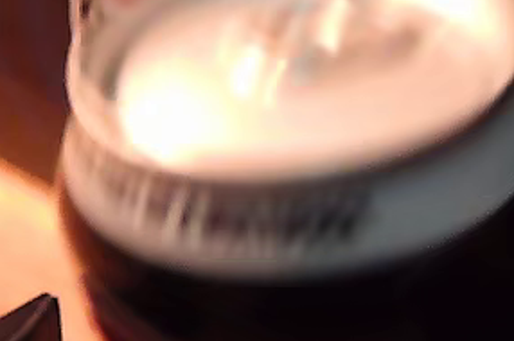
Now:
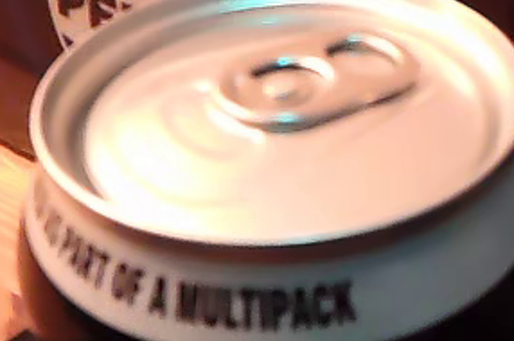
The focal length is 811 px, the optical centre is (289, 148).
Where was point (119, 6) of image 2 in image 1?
hidden
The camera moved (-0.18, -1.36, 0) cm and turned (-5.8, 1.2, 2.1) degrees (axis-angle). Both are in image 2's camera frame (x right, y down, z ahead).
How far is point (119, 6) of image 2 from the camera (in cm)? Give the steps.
Match in image 1: hidden, so can't triangulate
Depth by eye ≈ 18.3 cm
